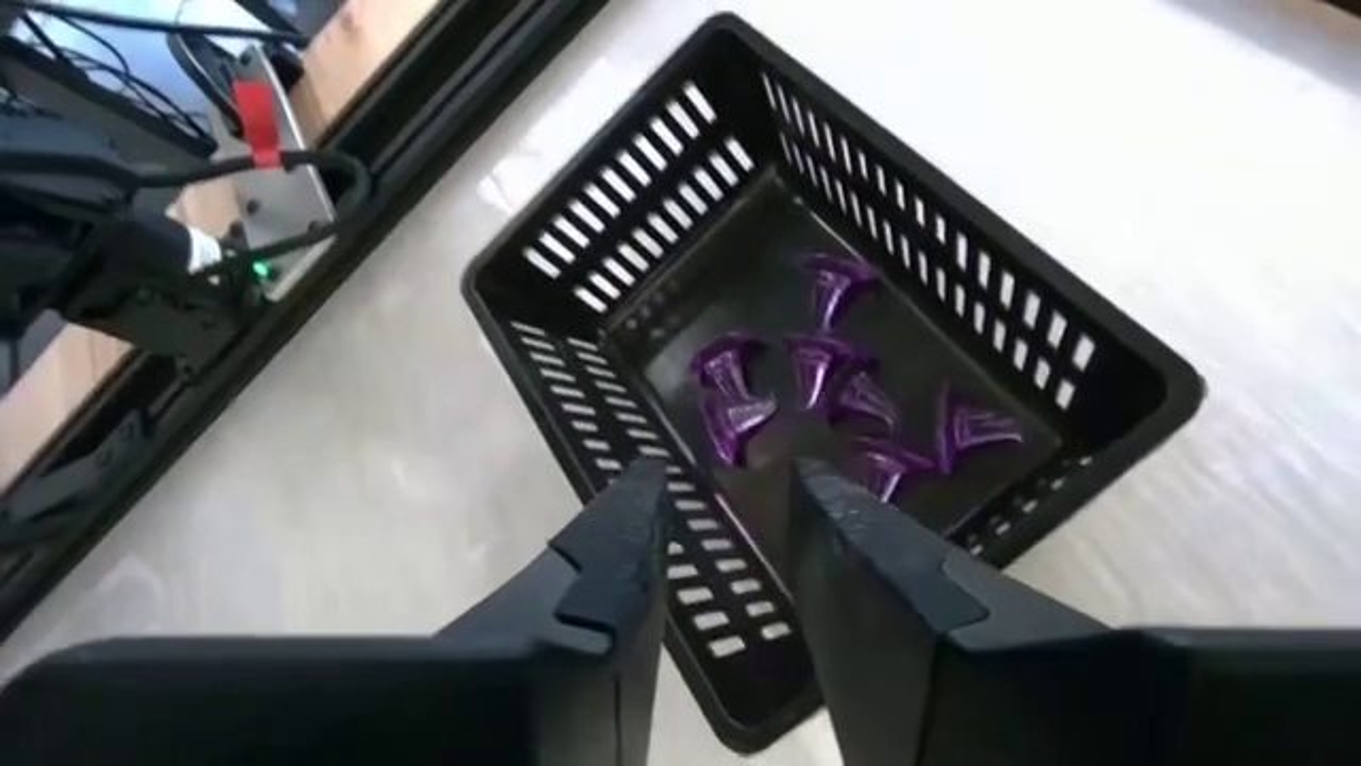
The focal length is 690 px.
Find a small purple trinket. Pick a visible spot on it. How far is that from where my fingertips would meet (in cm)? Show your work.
Where the fingertips would meet: at (740, 499), depth ≈ 10.9 cm
Small purple trinket: at (843, 277), depth ≈ 20.8 cm
Ahead = object depth − fingertip depth = 20.8 − 10.9 = 9.9 cm
Right of the fingertips ≈ 4.0 cm
Down from the fingertips ≈ -5.0 cm
Total distance = √(ahead² + right² + down²) = √(9.9² + 4.0² + (-5.0)²) = 11.8 cm
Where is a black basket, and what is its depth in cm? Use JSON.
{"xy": [738, 173], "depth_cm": 22.8}
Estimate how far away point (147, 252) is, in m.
0.29
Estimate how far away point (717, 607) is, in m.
0.17
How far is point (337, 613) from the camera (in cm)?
27.4
